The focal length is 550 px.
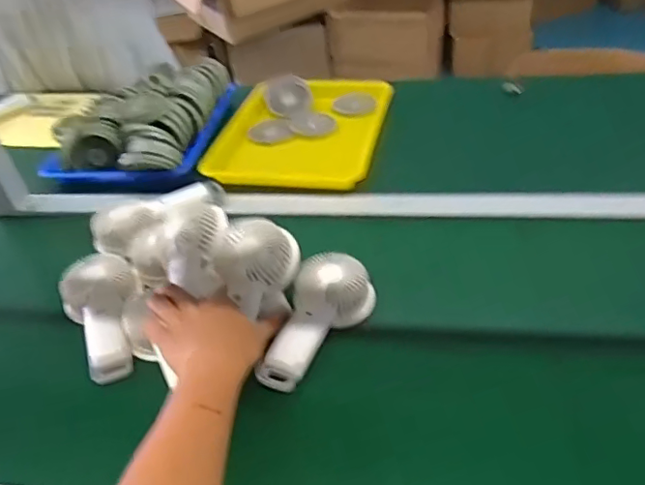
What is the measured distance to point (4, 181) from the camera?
0.801 metres

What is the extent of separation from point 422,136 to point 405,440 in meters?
0.600

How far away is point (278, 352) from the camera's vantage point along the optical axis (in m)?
0.546

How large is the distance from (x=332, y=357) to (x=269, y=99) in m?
0.560

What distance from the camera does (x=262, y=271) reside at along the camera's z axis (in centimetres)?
59.9

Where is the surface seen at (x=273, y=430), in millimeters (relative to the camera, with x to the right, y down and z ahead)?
(-47, 177, 519)

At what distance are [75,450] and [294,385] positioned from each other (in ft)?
0.924

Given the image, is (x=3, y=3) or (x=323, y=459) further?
(x=3, y=3)

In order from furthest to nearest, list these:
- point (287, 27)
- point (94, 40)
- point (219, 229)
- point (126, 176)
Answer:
point (287, 27), point (94, 40), point (126, 176), point (219, 229)

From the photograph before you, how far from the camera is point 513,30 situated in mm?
2260

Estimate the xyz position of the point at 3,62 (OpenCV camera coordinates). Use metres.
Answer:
(-0.674, -0.380, 1.161)

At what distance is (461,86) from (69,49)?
0.767 metres

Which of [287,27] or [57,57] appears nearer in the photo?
[57,57]

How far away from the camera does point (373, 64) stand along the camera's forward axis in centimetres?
223.2

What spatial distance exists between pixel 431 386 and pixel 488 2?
2075 mm

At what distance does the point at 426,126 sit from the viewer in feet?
3.201

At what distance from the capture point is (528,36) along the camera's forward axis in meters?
2.270

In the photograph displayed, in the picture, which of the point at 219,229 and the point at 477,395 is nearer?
the point at 477,395

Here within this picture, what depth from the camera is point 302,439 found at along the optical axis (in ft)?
1.707

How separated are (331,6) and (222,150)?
1510mm

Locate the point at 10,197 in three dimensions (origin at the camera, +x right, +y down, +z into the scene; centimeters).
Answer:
(-46.2, -6.7, 81.3)

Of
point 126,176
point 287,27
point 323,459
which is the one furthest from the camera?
point 287,27

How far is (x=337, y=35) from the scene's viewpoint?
2.195 m
